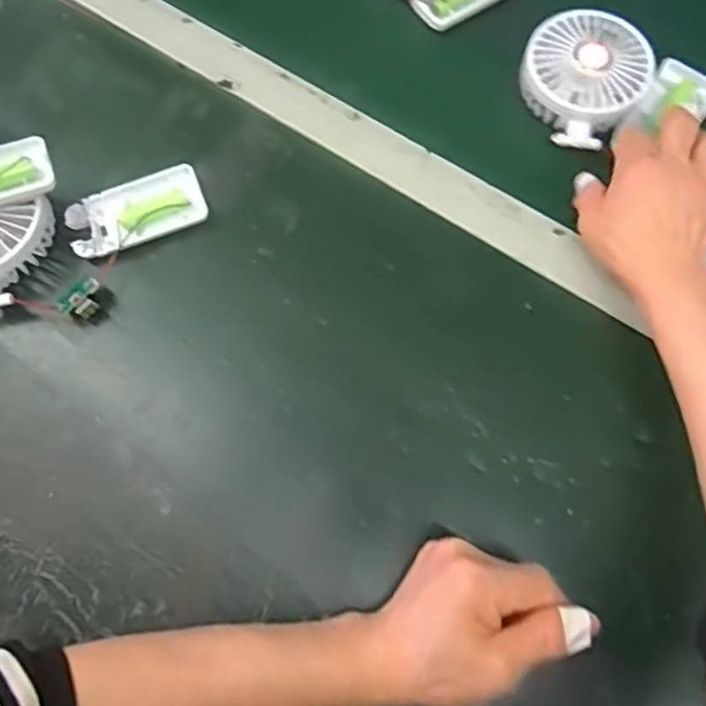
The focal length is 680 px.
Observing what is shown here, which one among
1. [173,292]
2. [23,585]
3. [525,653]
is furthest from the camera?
[173,292]

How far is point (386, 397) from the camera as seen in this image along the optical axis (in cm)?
44.4

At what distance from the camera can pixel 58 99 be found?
502 millimetres

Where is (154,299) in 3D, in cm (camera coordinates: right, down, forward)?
(-13.8, -4.0, 45.9)

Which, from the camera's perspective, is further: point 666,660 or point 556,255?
point 556,255

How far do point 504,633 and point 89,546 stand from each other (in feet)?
0.79

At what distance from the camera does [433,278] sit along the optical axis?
466 millimetres

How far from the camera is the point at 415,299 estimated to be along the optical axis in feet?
1.51

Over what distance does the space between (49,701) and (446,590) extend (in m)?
0.20

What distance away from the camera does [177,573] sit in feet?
1.36

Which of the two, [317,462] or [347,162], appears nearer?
[317,462]

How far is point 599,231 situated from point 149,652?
35.4 cm

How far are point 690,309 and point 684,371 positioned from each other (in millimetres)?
34

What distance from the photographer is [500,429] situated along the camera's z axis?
1.454 ft

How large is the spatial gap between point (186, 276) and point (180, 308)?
0.079 ft

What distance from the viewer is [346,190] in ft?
1.57

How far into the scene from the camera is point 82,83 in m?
0.50

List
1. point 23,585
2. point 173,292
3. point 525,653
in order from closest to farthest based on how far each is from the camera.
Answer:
point 525,653 < point 23,585 < point 173,292

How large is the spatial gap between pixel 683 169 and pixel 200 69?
34.8cm

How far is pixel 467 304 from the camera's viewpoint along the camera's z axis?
461 mm

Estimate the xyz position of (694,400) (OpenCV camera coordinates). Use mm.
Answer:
(175, 20, 373)

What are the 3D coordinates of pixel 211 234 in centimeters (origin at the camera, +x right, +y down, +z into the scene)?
(-10.1, -8.7, 46.9)

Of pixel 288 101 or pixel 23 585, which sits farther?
pixel 288 101
